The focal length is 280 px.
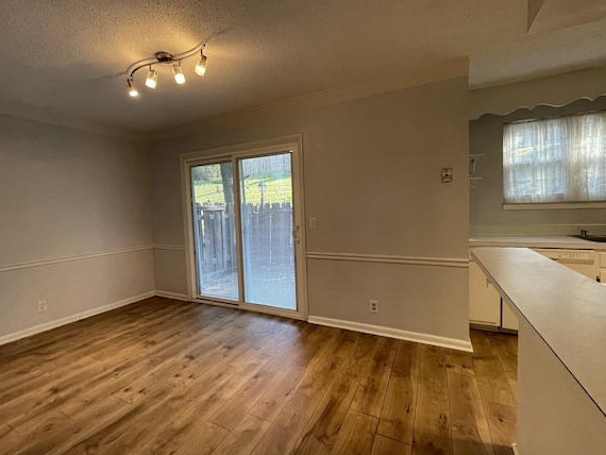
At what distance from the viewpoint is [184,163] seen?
3806 millimetres

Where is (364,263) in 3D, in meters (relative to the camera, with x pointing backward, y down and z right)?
(-2.84, 0.35, 0.61)

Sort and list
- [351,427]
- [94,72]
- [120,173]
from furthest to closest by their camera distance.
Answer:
[120,173] → [94,72] → [351,427]

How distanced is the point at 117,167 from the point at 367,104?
3353mm

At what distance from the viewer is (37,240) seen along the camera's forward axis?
3.00 metres

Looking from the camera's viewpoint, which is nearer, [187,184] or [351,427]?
[351,427]

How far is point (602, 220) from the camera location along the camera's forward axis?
113 inches

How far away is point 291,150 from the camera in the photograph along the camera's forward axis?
3.07 meters

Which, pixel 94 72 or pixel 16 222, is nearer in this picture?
pixel 94 72

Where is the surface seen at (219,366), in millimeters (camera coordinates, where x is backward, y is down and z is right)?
(-2326, 1141, -694)

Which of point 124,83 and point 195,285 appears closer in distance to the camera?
point 124,83

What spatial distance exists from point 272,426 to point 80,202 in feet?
11.2

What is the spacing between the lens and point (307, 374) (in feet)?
7.19

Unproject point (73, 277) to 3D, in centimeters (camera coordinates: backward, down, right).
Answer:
(-331, 60, -276)

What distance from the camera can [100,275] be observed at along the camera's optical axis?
11.7 feet

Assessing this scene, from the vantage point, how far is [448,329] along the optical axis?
2564 mm

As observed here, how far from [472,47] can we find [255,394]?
2.96 metres

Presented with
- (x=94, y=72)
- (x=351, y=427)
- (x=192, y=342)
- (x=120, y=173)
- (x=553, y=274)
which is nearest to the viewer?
(x=553, y=274)

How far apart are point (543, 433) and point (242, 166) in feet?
10.7

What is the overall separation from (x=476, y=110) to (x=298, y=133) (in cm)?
185

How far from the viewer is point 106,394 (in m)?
1.98

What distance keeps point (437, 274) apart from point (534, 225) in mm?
1456

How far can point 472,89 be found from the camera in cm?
293
